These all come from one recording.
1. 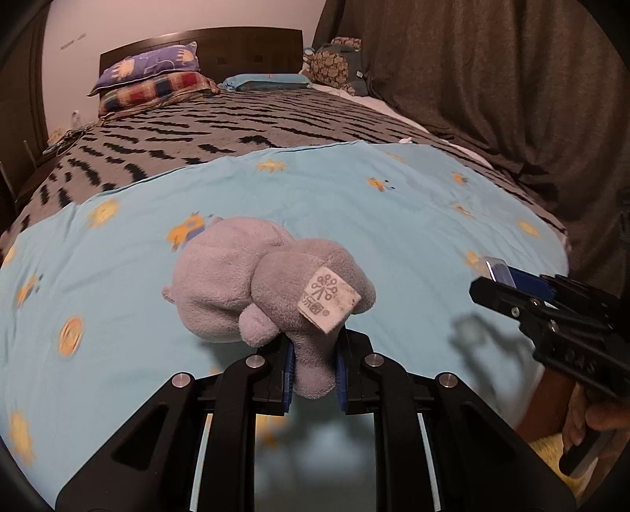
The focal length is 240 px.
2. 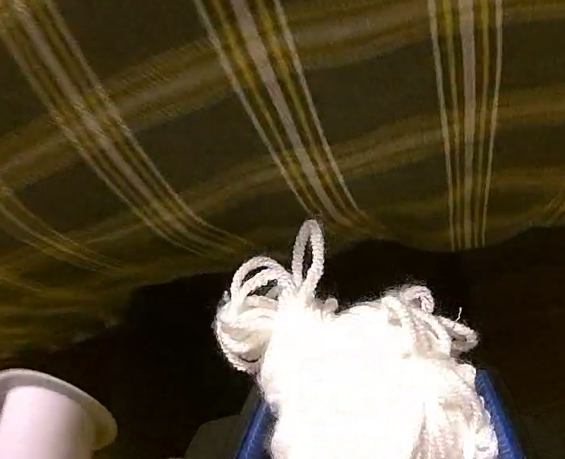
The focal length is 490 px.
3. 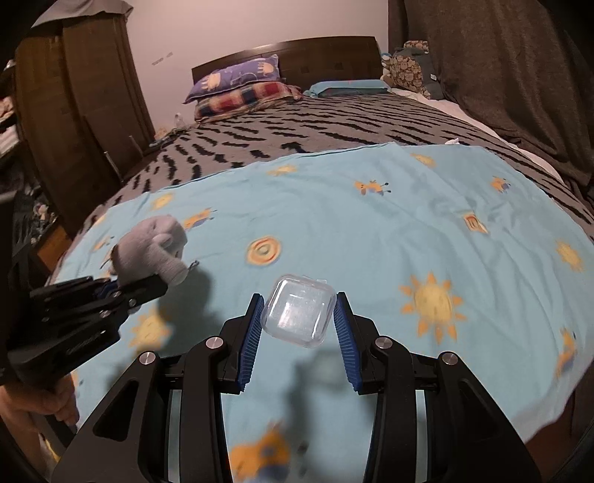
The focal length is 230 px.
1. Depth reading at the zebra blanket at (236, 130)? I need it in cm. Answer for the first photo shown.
54.3 cm or so.
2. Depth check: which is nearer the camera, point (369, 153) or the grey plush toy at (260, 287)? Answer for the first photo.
It looks like the grey plush toy at (260, 287) is nearer.
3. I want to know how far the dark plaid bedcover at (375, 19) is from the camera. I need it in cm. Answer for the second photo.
Approximately 8.5 cm.
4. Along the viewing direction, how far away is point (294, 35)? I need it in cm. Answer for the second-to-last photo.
It's roughly 8.8 cm from the lens.
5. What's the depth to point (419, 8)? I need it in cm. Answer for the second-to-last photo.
Estimated at 8.3 cm.
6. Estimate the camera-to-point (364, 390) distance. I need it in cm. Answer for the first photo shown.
Approximately 6.7 cm.
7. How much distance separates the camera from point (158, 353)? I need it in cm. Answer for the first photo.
About 15.5 cm from the camera.
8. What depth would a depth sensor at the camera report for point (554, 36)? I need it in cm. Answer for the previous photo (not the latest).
Point (554, 36) sits about 8.5 cm away.
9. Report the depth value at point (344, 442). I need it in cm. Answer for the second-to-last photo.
8.5 cm, roughly.
